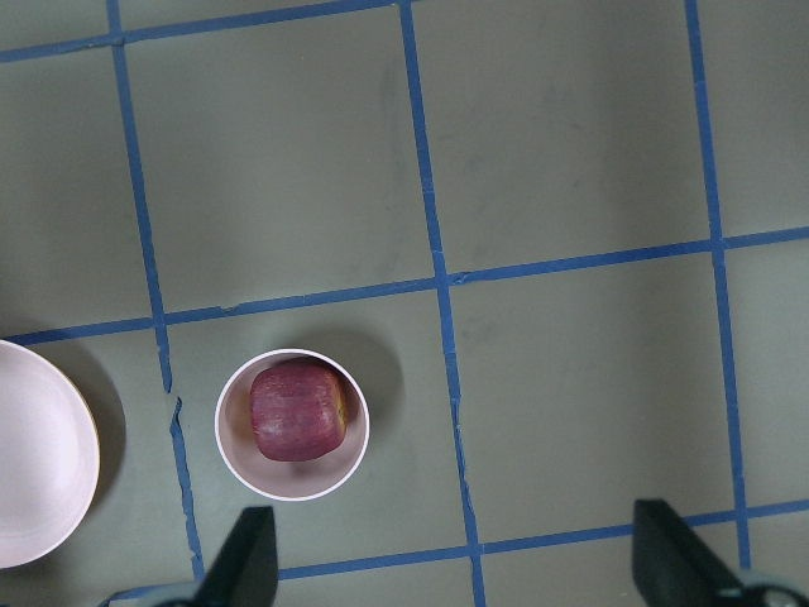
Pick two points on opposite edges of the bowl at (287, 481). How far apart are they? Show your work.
Physical size ~ 12.5 cm
Edge pixels: (215, 424), (368, 424)
Apparent size = 368 - 215 = 153 px
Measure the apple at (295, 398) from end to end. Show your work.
Physical size ~ 7.9 cm
Edge pixels: (290, 361), (305, 459)
Apparent size = sqrt((305 - 290)**2 + (459 - 361)**2) = 99 px
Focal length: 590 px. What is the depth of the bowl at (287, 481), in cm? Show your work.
Depth = focal length * physical size / apparent size = 590 * 12.5 / 153 = 48.2 cm
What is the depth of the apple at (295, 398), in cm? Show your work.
Depth = focal length * physical size / apparent size = 590 * 7.9 / 99 = 47.1 cm
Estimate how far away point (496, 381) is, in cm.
51.3
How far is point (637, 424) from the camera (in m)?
0.52
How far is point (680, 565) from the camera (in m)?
0.12
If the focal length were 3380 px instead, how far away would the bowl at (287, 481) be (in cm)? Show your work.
Depth = focal length * physical size / apparent size = 3380 * 12.5 / 153 = 276.1 cm
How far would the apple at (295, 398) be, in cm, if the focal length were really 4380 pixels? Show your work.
Depth = focal length * physical size / apparent size = 4380 * 7.9 / 99 = 349.5 cm
